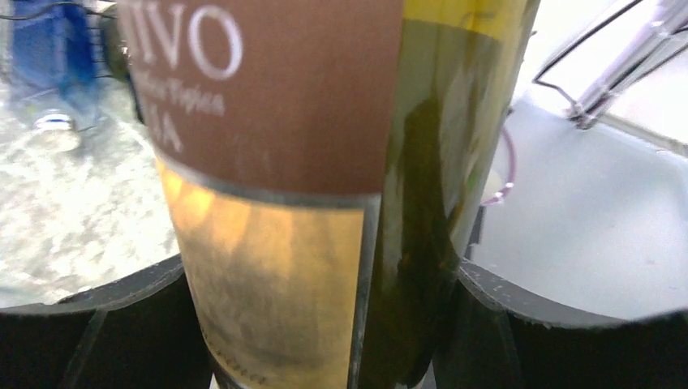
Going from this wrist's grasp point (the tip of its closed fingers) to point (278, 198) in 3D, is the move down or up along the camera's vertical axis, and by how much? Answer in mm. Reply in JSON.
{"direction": "up", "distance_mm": 17}

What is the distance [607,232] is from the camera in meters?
0.529

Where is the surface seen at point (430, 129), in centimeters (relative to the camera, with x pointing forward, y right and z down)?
(5.2, 1.3, -1.0)

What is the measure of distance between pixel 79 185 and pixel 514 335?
1.520 feet

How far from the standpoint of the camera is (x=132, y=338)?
0.240ft

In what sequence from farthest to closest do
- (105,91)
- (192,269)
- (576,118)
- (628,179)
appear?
(576,118)
(628,179)
(105,91)
(192,269)

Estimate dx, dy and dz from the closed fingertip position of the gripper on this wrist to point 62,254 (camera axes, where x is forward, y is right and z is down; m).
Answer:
(0.196, -0.274, 0.040)

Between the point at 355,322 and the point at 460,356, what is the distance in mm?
48

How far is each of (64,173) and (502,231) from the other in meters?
0.552

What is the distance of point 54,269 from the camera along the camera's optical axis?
33.6 centimetres

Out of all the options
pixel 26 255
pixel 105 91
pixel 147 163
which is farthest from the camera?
pixel 105 91

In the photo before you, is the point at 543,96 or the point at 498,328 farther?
the point at 543,96

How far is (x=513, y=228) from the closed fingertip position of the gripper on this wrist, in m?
0.423

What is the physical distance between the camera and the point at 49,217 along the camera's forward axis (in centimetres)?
36.3

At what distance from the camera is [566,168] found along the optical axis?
59.6cm

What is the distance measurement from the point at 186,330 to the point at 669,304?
0.629 m

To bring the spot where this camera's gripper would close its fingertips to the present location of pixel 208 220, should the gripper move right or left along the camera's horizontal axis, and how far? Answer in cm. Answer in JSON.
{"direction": "left", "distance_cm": 1.7}

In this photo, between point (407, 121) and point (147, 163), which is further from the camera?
point (147, 163)

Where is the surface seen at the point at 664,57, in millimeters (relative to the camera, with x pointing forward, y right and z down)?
(553, 511, -222)

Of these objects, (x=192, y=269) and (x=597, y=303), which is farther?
(x=597, y=303)

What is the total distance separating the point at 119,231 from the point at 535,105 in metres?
0.723

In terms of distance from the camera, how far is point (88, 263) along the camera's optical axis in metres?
0.346

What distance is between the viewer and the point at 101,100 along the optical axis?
1.497 ft

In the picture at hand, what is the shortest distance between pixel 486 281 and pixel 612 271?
52.4 cm

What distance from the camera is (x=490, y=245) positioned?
0.466 m

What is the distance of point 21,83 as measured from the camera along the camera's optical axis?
37.4 centimetres

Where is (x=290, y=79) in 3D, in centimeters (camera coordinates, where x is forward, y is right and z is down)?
(4.5, -0.7, -1.5)
